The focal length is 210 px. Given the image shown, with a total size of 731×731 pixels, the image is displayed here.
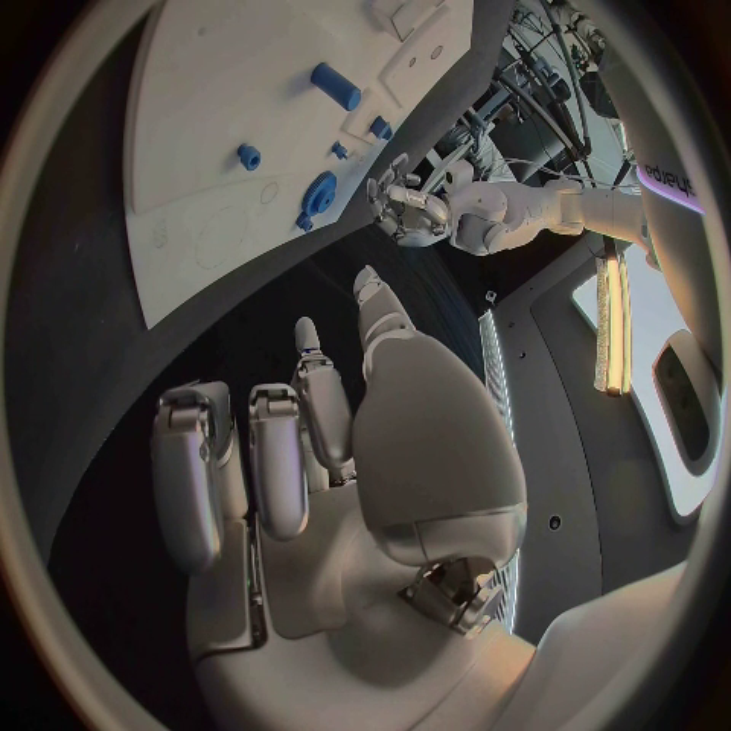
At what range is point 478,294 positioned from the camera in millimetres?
2574

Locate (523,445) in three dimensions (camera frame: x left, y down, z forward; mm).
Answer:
(-1528, 608, 1505)

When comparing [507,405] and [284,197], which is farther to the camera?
[507,405]

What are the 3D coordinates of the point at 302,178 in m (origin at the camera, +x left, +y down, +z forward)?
(0.070, -0.180, 0.205)

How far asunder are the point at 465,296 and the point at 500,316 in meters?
0.547

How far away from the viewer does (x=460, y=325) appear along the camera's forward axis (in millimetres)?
2116

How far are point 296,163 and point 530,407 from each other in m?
2.297

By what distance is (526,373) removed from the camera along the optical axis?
1760 millimetres

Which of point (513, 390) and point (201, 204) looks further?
point (513, 390)

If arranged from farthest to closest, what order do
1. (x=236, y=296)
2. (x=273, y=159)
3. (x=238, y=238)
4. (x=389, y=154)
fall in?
1. (x=389, y=154)
2. (x=236, y=296)
3. (x=238, y=238)
4. (x=273, y=159)

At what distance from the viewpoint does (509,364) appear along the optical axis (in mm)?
2002

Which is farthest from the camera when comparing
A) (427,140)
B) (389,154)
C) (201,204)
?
(427,140)

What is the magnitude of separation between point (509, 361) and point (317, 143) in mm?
2572

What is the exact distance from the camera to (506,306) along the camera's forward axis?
2361mm

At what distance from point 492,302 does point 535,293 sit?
0.648m

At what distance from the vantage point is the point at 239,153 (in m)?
0.102

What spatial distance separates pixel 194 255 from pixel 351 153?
0.778ft

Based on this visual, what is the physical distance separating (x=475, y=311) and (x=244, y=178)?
10.580 feet

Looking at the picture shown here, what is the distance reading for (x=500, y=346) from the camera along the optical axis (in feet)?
7.302

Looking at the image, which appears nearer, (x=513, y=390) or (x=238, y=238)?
(x=238, y=238)

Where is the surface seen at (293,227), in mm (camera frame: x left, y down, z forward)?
(102, -169, 280)

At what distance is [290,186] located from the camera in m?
0.198

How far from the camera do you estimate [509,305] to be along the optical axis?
2.317m
